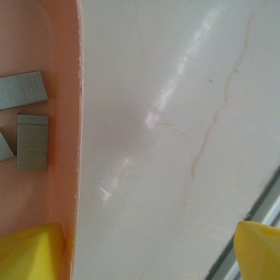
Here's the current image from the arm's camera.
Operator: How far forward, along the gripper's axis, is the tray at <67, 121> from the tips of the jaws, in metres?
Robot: 0.033 metres
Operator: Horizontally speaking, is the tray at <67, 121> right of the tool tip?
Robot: nope
